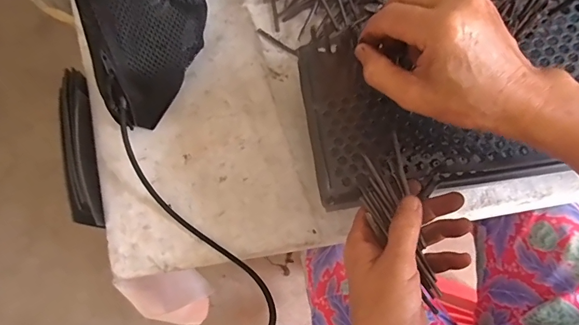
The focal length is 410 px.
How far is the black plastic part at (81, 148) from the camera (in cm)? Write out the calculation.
Edges: (68, 68), (88, 225)
Physical span ≈ 16.1 cm
Span in the image = √((88 − 68)² + (225 − 68)²) = 158 px
Distance = focal length × physical span / span in the image = 410 × 16.1 / 158 = 41.8 cm
